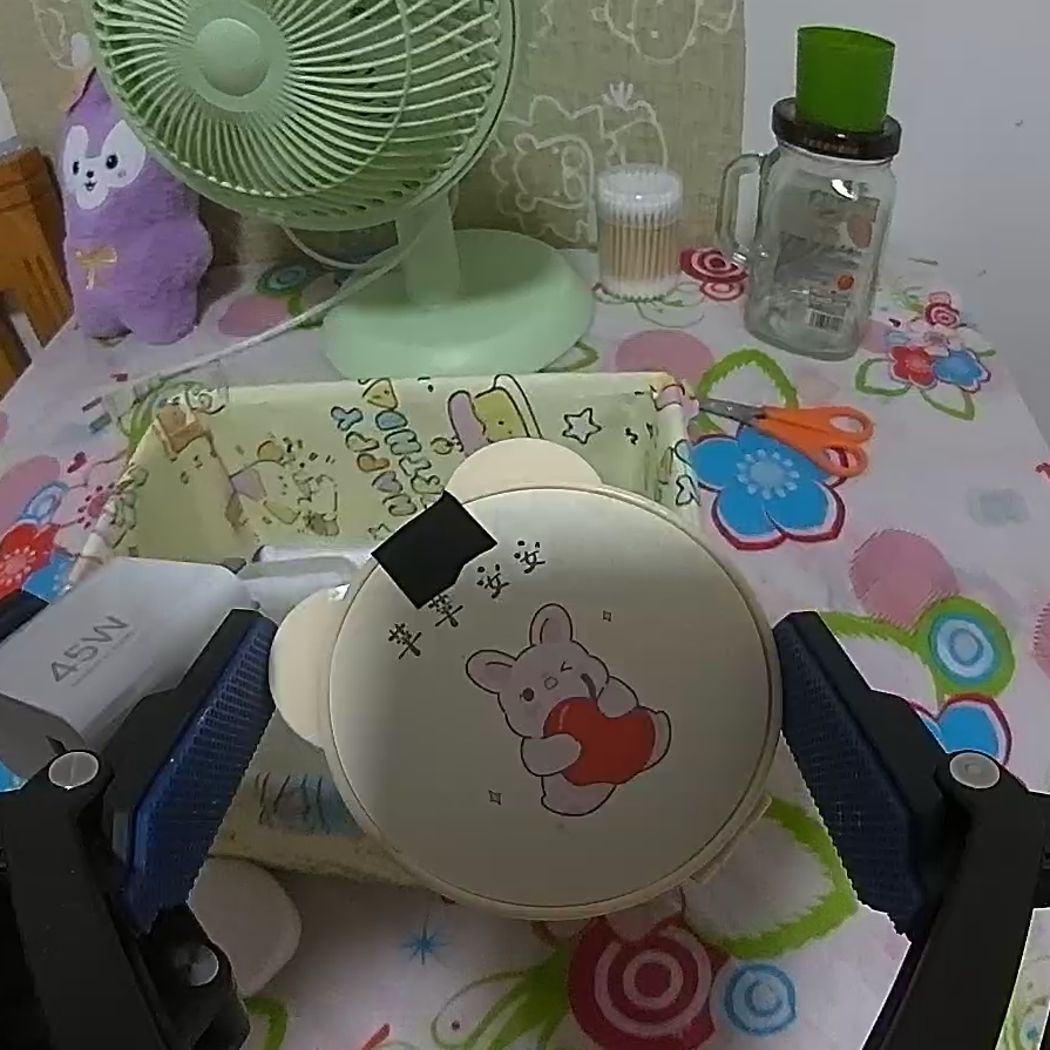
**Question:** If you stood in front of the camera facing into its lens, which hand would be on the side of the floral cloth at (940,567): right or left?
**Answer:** left

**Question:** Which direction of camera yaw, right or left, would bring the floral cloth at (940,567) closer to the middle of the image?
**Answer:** right

